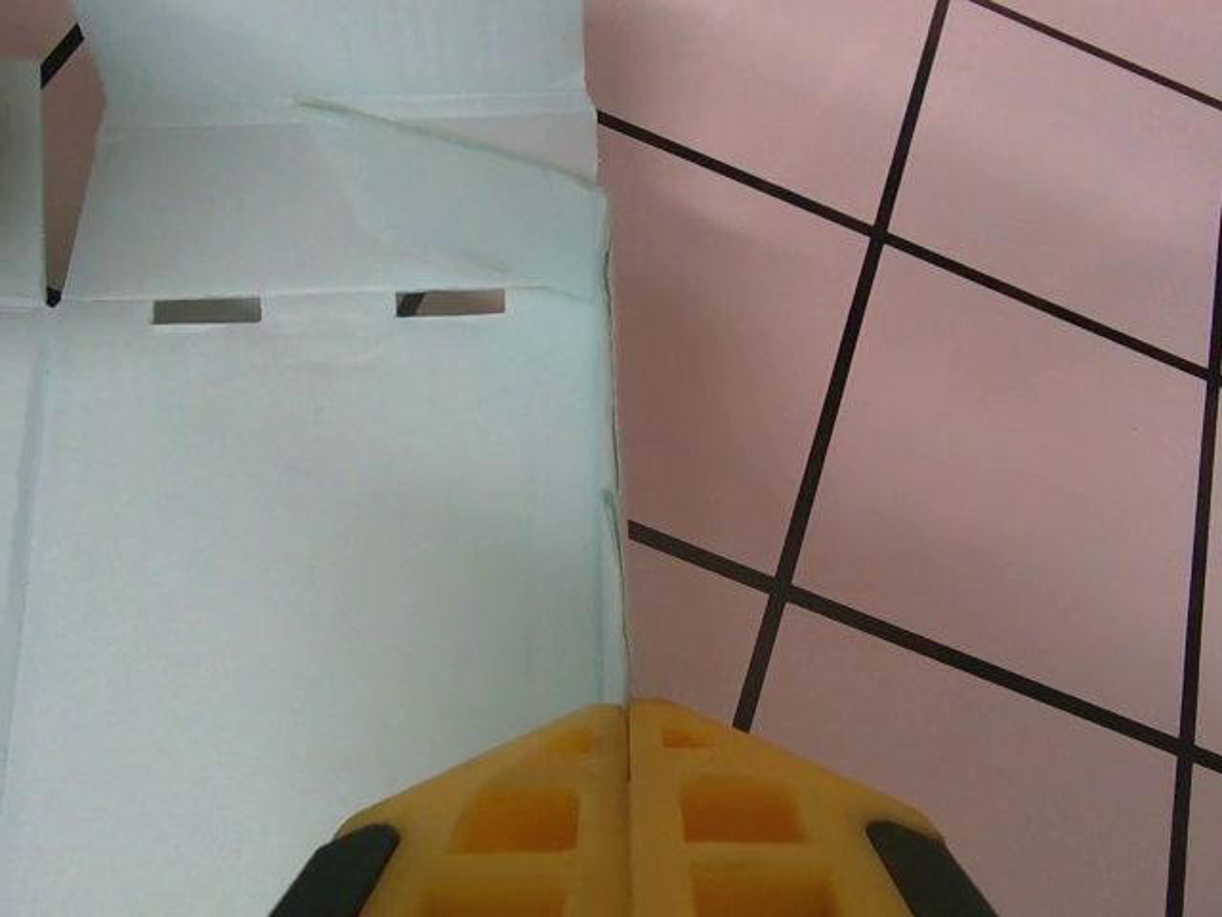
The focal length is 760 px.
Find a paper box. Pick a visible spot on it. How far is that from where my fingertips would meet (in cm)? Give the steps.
Where the fingertips would meet: at (627, 744), depth ≈ 9.3 cm
Paper box: at (319, 535), depth ≈ 13.5 cm
Ahead = object depth − fingertip depth = 13.5 − 9.3 = 4.2 cm
Right of the fingertips ≈ -5.4 cm
Down from the fingertips ≈ -2.2 cm
Straight-line distance = √(ahead² + right² + down²) = √(4.2² + (-5.4)² + (-2.2)²) = 7.2 cm
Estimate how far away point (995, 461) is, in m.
0.183
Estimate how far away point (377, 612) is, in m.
0.133
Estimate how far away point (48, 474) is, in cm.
13.2
